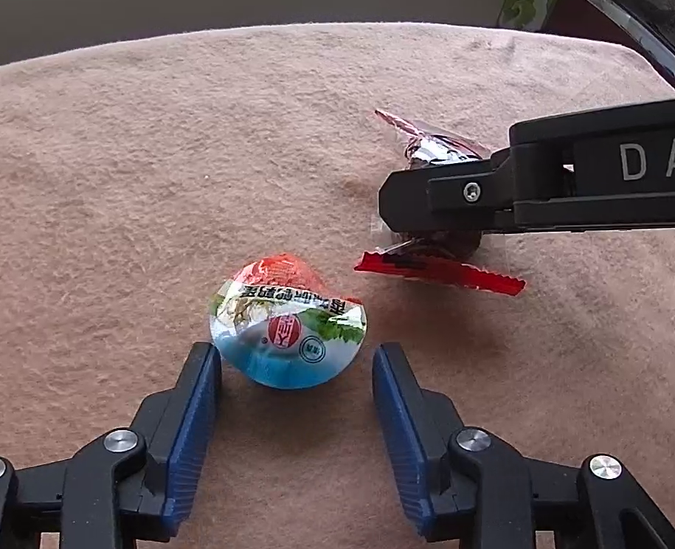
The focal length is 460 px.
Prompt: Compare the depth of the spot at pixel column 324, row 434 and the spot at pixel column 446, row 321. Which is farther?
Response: That's the spot at pixel column 446, row 321.

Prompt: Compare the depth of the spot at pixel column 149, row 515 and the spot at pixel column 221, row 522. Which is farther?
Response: That's the spot at pixel column 221, row 522.

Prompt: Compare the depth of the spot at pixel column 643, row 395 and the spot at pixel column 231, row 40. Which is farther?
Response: That's the spot at pixel column 231, row 40.

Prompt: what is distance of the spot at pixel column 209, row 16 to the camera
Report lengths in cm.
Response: About 60.0 cm.

